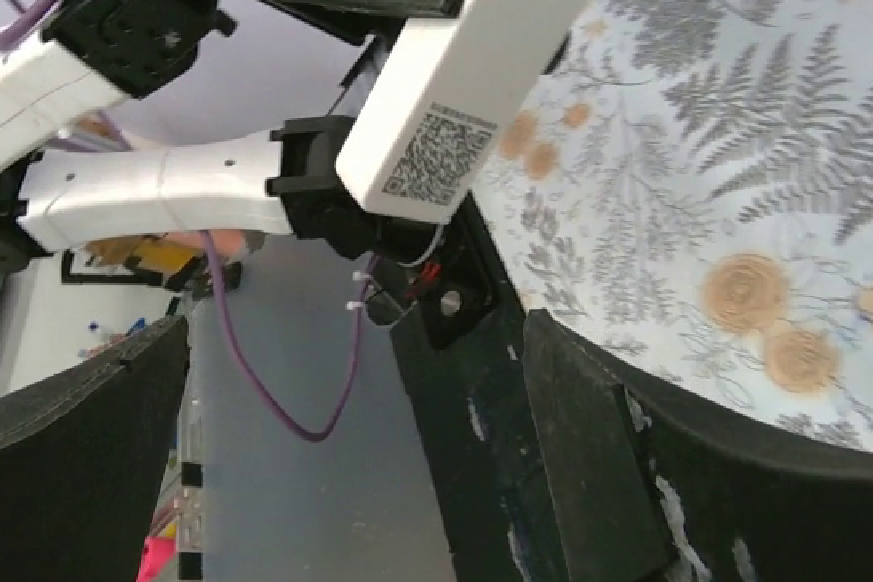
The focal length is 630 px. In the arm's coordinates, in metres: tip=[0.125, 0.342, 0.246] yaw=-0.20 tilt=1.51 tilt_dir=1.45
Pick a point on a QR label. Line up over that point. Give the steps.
QR label: pixel (445, 152)
Going straight down, the gripper lands at: (801, 474)
Offset right in the image ≈ 0.021 m, ignoring height (the point only appears left of the landing spot because of the viewpoint)
Offset up in the image ≈ 0.049 m
Image right, in the arm's axes = (cos(yaw), sin(yaw)) = (cos(-0.20), sin(-0.20)) = (0.980, -0.199)
Image up, in the arm's axes = (-sin(yaw), cos(yaw)) = (0.199, 0.980)
Move = offset right * image right + offset up * image up = 0.021 * (0.980, -0.199) + 0.049 * (0.199, 0.980) = (0.030, 0.044) m
Goal = tip + move = (0.125, 0.342) + (0.030, 0.044) = (0.155, 0.386) m
Distance to move = sqrt(0.030^2 + 0.044^2) = 0.053 m
Lined up already (within 0.02 m)? 0.053 >= 0.02, so no
